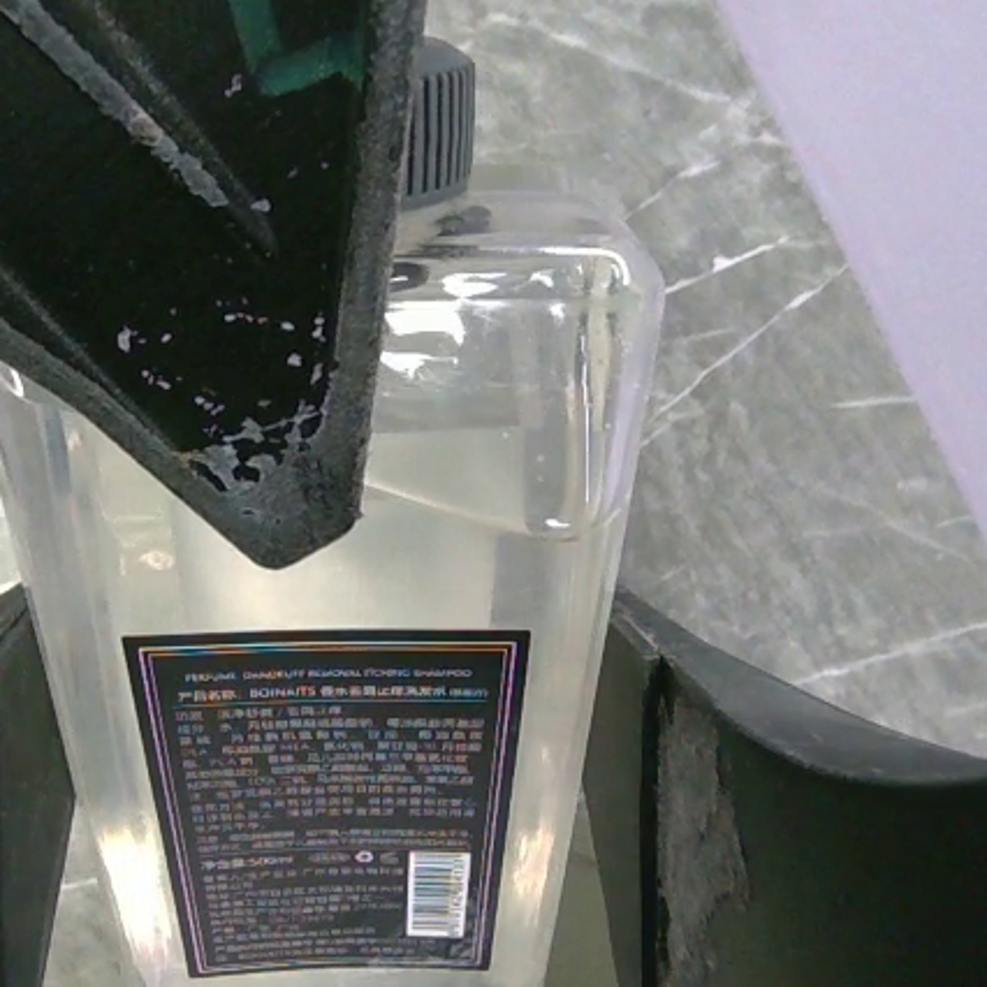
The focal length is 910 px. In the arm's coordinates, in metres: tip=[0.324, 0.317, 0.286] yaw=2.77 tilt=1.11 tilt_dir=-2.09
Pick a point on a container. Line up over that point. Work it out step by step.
Container: pixel (327, 747)
Spot straight below the gripper: (359, 575)
Gap right in the picture ≈ -0.010 m
Gap up in the picture ≈ -0.026 m
Picture right, in the arm's axes = (cos(yaw), sin(yaw)) = (cos(2.77), sin(2.77)) = (-0.932, 0.363)
Picture up, in the arm's axes = (-sin(yaw), cos(yaw)) = (-0.363, -0.932)
Move = gap right * picture right + gap up * picture up = -0.010 * (-0.932, 0.363) + (-0.026) * (-0.363, -0.932) = (0.019, 0.021) m
New position = tip + move = (0.324, 0.317) + (0.019, 0.021) = (0.343, 0.338) m
Length of the move = sqrt(0.019^2 + 0.021^2) = 0.028 m
Lined up before the move (within 0.02 m)? 0.028 >= 0.02, so no
